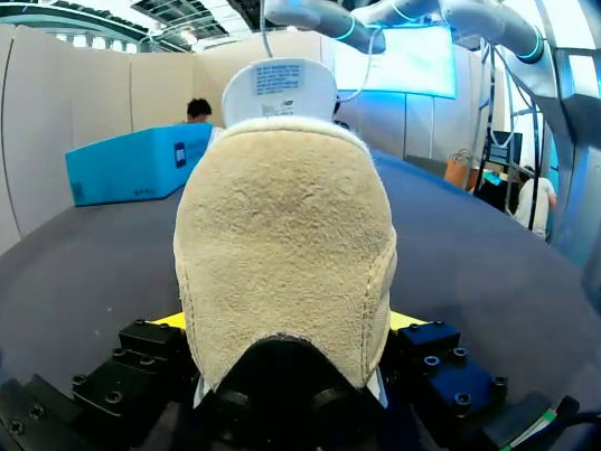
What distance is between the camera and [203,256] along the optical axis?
0.203 ft

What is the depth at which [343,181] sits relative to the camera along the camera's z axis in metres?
0.061

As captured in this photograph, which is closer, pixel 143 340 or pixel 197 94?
pixel 143 340

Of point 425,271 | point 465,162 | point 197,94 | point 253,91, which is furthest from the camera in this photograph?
point 197,94

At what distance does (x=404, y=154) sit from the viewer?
6.538 feet

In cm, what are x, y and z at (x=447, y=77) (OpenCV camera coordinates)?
(118.5, -115.8, 134.1)

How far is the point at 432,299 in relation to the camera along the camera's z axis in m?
0.161

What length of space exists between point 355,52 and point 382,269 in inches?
85.38

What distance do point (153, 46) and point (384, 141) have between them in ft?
15.100

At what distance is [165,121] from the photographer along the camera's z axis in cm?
210.1

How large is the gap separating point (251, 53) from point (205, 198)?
8.745 feet

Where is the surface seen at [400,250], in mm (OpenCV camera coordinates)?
(104, 26, 232)

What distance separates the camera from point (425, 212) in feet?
1.077

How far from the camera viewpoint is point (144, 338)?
63 mm

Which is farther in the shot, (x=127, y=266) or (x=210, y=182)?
(x=127, y=266)

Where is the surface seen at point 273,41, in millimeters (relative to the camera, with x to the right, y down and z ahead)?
(-257, -1884, 1888)

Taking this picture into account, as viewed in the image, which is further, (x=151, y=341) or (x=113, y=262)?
(x=113, y=262)

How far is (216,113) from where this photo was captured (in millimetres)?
2296

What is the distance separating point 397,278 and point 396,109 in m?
2.138

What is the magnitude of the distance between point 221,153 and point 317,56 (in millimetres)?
2477

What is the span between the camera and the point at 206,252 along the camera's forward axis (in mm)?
62

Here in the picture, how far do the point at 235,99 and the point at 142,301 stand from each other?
0.169 metres

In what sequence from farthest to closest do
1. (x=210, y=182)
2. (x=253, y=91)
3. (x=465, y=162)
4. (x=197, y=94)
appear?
(x=197, y=94)
(x=465, y=162)
(x=253, y=91)
(x=210, y=182)
